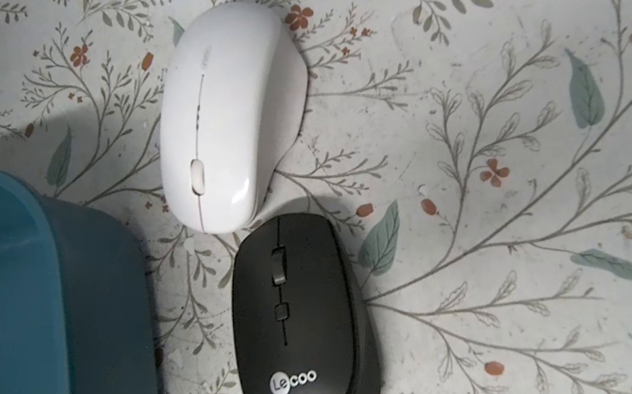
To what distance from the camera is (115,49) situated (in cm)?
30.3

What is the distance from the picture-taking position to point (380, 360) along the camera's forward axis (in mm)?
218

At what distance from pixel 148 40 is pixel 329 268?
174 mm

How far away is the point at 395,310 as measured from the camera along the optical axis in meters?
0.22

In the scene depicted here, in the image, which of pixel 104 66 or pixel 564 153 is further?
pixel 104 66

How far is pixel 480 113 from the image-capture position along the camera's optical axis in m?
0.21

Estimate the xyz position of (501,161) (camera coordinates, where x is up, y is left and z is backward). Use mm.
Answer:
(15, -86, -207)

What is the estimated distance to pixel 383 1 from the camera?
9.45 inches

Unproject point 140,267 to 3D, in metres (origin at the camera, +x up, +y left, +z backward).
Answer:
(-0.033, 0.086, -0.263)

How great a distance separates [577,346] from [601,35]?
12.9 cm

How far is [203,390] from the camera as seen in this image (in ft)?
0.83

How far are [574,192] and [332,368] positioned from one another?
125 millimetres

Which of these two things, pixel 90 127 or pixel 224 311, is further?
pixel 90 127

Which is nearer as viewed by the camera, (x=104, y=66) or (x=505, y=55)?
(x=505, y=55)

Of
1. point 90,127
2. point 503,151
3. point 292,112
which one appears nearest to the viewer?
point 503,151

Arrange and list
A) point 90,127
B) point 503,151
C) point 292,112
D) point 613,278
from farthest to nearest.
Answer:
point 90,127
point 292,112
point 503,151
point 613,278

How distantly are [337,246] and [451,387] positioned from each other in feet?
0.25

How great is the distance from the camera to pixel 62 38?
320 mm

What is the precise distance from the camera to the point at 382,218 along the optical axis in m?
0.23

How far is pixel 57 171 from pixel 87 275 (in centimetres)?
11.5

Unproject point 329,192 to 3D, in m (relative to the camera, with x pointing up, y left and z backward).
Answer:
(0.002, -0.009, -0.239)

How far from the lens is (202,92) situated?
0.24 meters

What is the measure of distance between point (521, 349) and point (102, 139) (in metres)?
0.25
